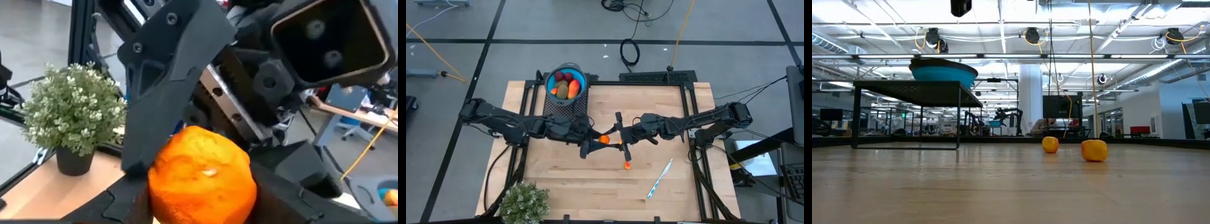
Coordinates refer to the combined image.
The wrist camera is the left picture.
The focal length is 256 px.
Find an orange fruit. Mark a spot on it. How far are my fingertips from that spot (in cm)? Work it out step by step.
Where the fingertips would meet: pixel (193, 168), depth ≈ 10.9 cm
Orange fruit: pixel (203, 190), depth ≈ 7.9 cm
Ahead = object depth - fingertip depth = 7.9 - 10.9 = -3.0 cm
Right of the fingertips ≈ 0.0 cm
Down from the fingertips ≈ 0.2 cm
Total distance = sqrt(ahead^2 + right^2 + down^2) = sqrt((-3.0)^2 + 0.0^2 + 0.2^2) = 3.0 cm
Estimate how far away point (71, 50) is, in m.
0.517
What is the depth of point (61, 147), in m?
0.480
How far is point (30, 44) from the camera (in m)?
3.821
